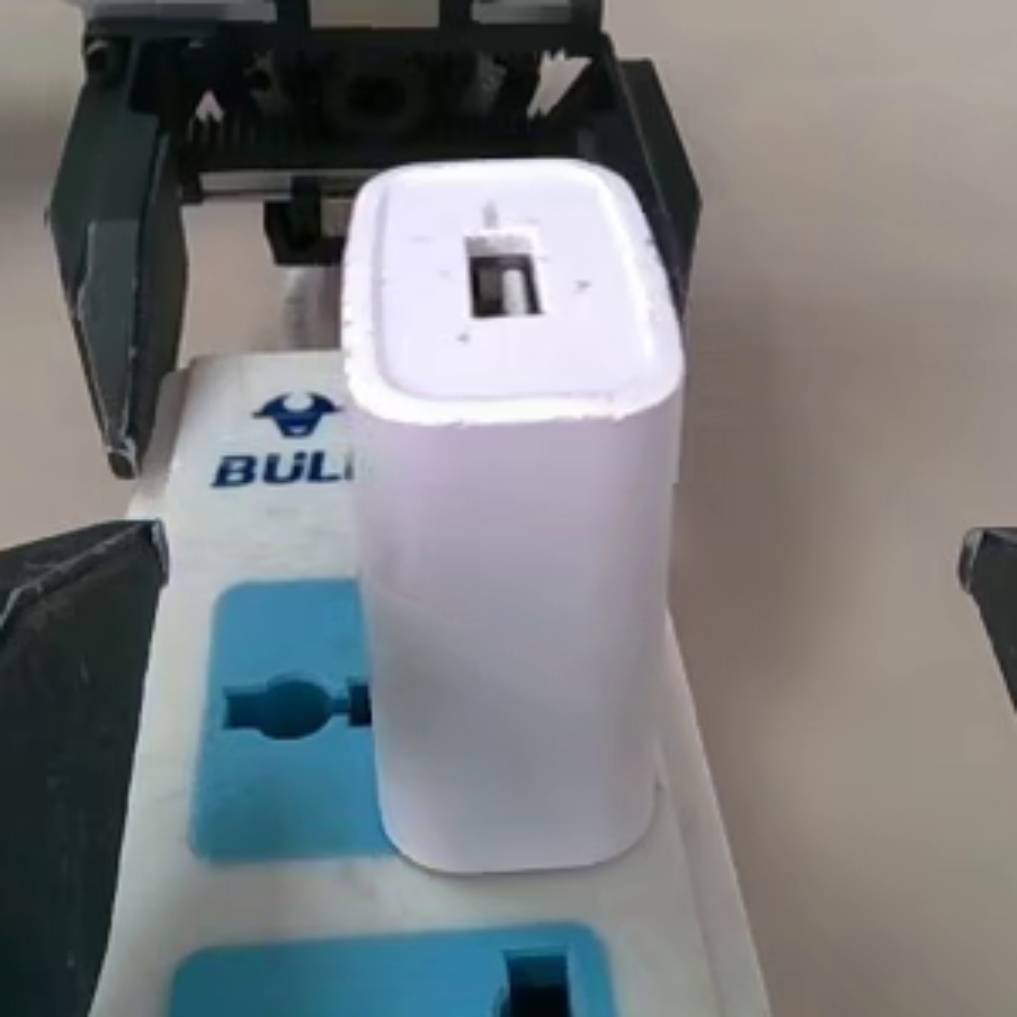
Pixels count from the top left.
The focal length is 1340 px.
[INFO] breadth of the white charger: 2.2 cm.
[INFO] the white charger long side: 6.0 cm.
